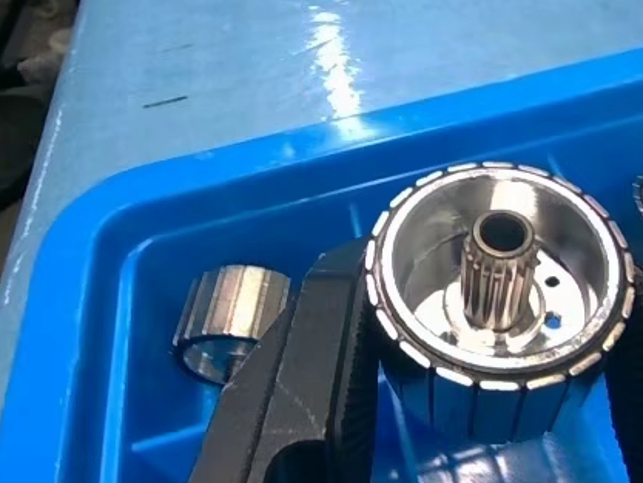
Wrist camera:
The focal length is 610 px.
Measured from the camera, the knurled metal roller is 8.0 cm away.
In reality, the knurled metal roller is 3.4 cm wide.
